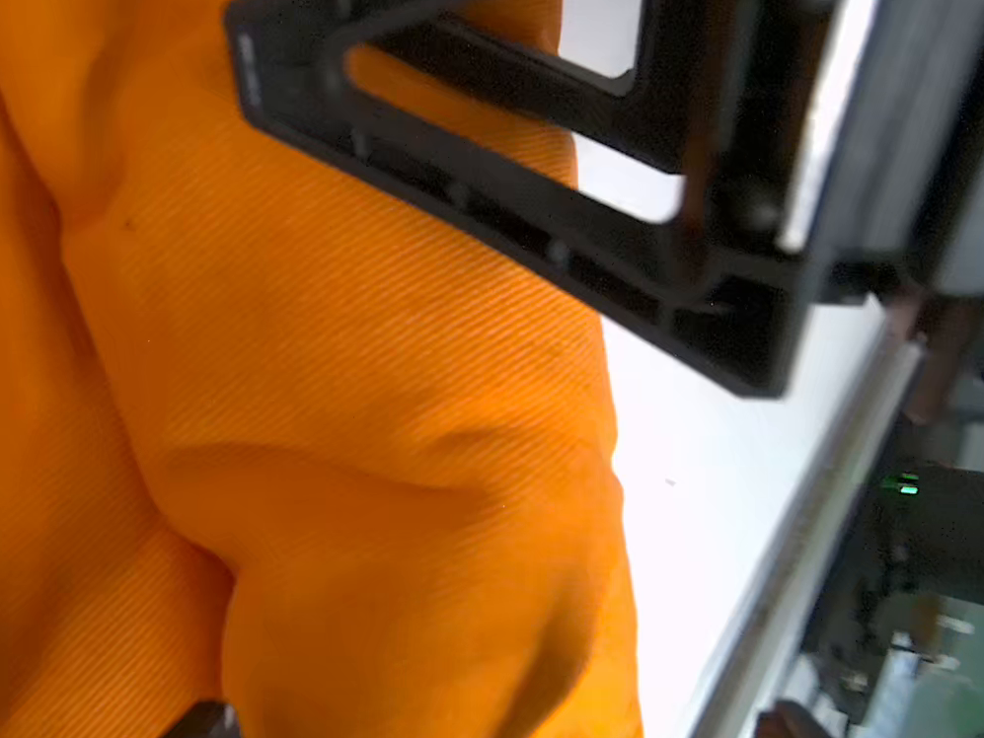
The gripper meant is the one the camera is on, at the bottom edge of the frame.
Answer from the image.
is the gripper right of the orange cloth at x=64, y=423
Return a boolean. True
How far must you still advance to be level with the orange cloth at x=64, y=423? Around 42 mm
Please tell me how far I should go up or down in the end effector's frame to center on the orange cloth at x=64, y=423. 21 mm up
